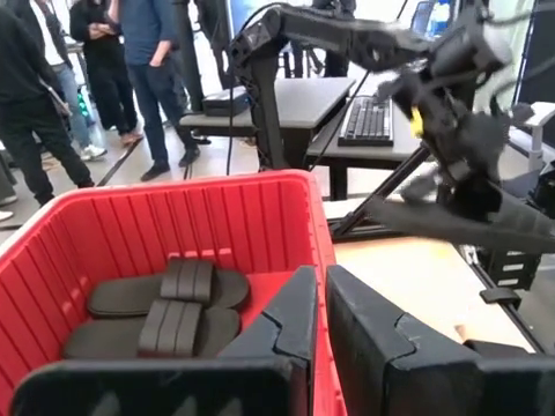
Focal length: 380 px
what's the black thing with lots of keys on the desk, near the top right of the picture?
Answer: a computer keyboard
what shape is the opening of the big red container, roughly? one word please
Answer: rectangular
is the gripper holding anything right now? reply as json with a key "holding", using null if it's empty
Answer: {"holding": null}
Need depth of the bin at x=177, y=220 from the camera.
Answer: 65.2 cm
